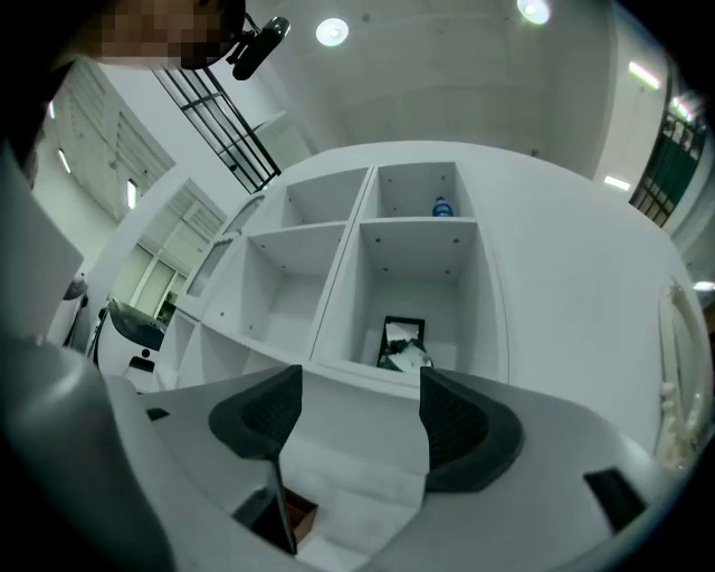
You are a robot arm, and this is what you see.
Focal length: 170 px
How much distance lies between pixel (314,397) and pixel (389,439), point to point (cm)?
24.0 cm
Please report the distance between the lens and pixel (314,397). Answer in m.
0.438 m
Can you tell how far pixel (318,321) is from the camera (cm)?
28.0 cm
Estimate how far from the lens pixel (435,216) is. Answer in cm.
45.9 cm
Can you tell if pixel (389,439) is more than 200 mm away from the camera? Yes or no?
yes
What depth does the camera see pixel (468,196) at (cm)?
32.9 cm
